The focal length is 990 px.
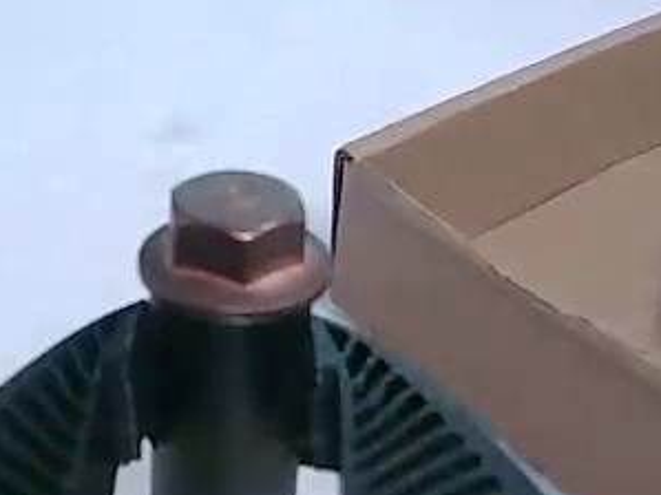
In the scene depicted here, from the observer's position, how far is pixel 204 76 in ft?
1.183

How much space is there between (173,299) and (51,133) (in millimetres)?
227

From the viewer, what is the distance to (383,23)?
0.402m

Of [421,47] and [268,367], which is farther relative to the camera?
[421,47]

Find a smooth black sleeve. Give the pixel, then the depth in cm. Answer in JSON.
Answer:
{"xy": [226, 451], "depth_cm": 12.2}

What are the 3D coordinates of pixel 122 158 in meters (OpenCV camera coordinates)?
(-0.065, -0.028, 0.310)

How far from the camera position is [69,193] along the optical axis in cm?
29.2

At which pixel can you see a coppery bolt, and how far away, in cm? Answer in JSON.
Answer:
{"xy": [237, 244], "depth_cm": 11.1}

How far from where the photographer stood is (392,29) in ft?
1.298

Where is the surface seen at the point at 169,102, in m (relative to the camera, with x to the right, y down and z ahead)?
(-0.056, -0.050, 0.342)

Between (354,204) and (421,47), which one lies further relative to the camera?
(421,47)

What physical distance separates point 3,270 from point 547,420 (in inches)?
5.60

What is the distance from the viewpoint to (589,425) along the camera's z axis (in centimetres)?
20.8

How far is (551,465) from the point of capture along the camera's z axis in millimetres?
220

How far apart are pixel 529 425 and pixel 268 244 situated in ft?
0.410

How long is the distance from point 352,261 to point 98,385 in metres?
0.142

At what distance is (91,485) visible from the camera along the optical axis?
10.2 cm

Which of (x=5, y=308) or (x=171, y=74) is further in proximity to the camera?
(x=171, y=74)

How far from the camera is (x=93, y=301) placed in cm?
25.2
